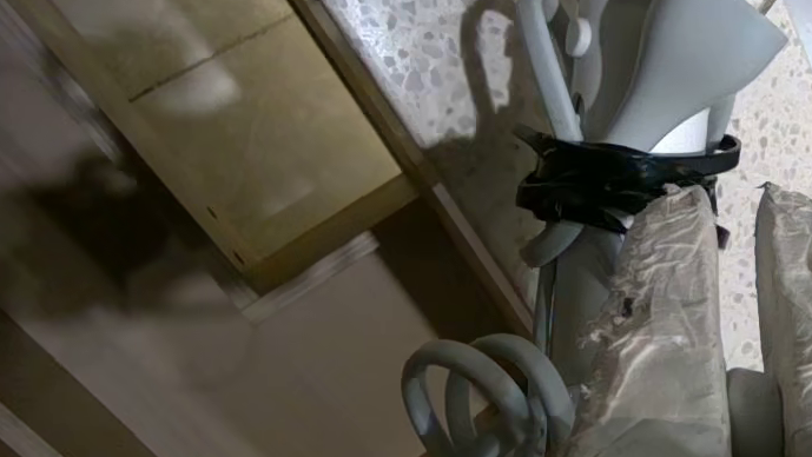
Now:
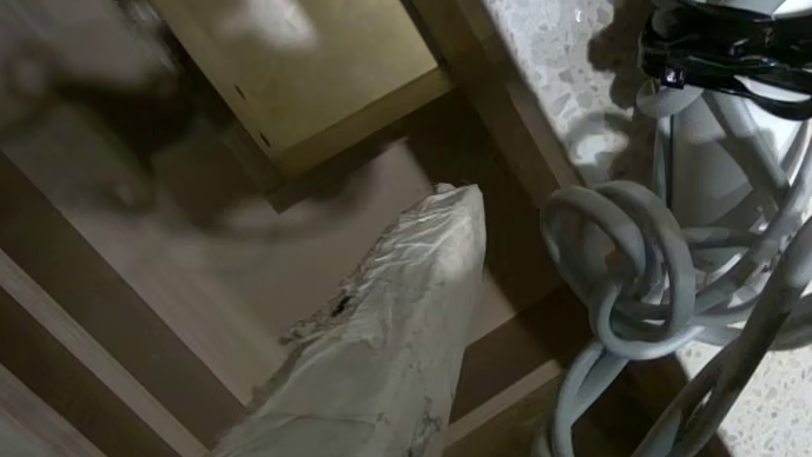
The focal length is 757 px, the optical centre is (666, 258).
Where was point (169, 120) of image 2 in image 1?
[142, 242]
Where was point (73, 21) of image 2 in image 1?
[48, 156]
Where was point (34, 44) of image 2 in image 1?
[10, 180]
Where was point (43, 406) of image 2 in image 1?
out of view
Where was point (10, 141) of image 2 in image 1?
out of view
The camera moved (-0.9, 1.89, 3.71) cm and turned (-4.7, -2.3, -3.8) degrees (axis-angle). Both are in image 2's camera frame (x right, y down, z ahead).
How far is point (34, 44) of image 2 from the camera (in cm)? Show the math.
In image 1: (10, 180)
Lens distortion: too large to triangulate
Depth ≈ 57.6 cm
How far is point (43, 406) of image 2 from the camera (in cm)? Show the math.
In image 1: out of view, so can't triangulate
Depth ≈ 51.5 cm
